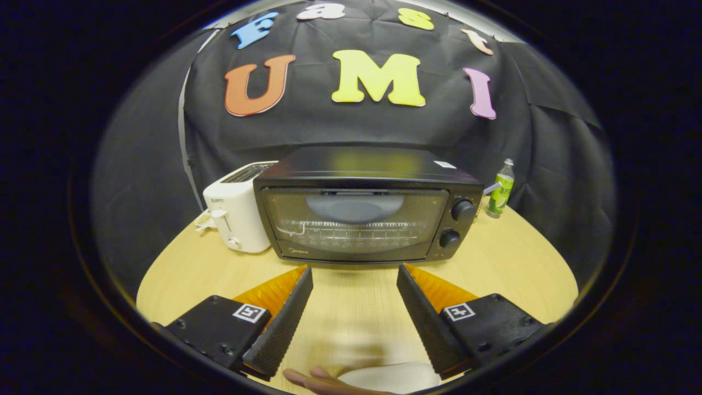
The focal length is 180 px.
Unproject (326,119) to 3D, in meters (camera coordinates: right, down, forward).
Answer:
(-0.094, -0.327, 0.531)

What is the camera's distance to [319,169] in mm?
233

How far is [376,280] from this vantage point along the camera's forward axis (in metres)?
0.278

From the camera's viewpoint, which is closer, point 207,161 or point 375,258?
point 375,258

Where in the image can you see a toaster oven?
[361, 206]

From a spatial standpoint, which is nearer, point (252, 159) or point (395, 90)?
point (395, 90)

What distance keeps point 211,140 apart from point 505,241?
42.12 inches

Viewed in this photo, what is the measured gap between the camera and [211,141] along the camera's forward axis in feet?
1.664

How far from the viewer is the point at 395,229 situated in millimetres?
247

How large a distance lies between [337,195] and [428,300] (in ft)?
0.537

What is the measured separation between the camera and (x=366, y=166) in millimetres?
247

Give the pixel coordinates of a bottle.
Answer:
[500,190]

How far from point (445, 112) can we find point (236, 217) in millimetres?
731

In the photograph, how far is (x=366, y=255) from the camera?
277mm

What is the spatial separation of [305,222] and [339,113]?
473 mm

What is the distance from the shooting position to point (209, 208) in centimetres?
25.0

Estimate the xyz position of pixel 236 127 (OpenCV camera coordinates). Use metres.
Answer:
(-0.441, -0.331, 0.502)

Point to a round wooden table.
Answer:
[510, 258]

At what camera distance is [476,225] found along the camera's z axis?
0.408 meters

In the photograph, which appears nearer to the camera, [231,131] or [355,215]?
[355,215]
